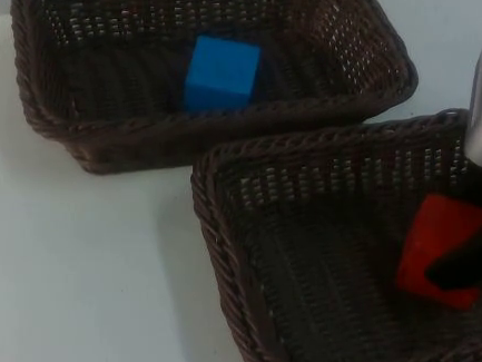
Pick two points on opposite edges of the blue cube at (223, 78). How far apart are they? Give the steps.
True size: about 4.8 cm
Endpoints: (189, 72), (253, 84)
Apparent size = sqrt((253 - 189)^2 + (84 - 72)^2) = 65 px
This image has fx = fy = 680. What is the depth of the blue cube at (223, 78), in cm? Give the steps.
Depth = focal length * true size / apparent size = 680 * 4.8 / 65 = 50.2 cm
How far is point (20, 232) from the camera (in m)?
0.498
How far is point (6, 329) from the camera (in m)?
0.451
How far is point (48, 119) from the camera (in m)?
0.466
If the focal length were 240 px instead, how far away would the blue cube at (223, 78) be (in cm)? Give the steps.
Depth = focal length * true size / apparent size = 240 * 4.8 / 65 = 17.7 cm
